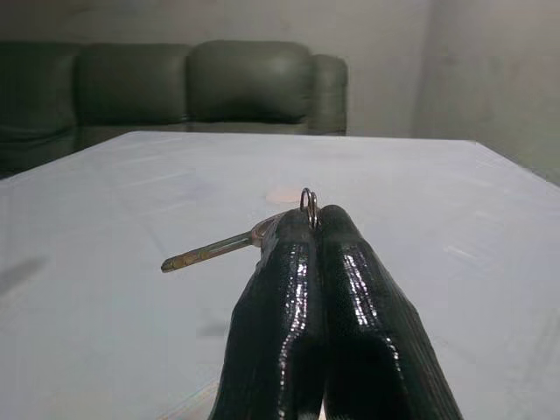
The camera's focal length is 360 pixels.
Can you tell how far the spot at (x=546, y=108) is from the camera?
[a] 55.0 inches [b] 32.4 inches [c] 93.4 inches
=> b
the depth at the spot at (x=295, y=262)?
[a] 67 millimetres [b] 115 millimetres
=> a
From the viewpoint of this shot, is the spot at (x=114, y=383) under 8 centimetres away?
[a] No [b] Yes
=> a
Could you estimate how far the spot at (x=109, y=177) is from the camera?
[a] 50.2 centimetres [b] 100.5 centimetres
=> a
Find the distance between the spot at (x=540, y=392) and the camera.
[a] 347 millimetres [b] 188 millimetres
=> b
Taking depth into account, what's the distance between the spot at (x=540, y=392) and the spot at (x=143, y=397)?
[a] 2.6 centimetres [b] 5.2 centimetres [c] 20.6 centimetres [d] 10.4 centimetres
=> c
